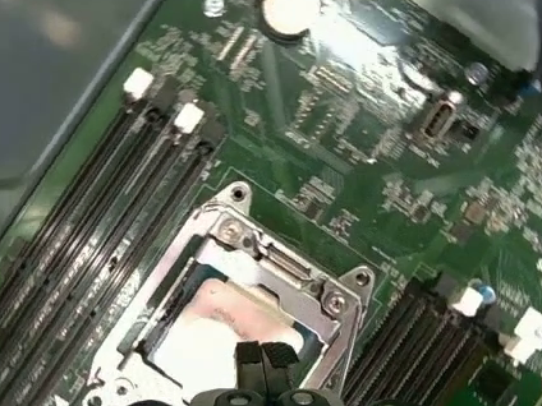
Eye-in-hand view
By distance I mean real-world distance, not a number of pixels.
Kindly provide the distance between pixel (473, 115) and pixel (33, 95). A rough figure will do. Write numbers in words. One hundred fifty-four millimetres.
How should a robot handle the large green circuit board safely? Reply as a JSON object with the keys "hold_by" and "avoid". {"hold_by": "the edges", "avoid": "touching or pressing on the small components"}
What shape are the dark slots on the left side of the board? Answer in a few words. Long, narrow and straight
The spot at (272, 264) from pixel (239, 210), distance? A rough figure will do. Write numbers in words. Twenty-three millimetres.
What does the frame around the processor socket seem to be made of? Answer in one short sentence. It seems to be made of silvery metal.
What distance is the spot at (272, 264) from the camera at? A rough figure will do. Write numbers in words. One hundred eighty-five millimetres.
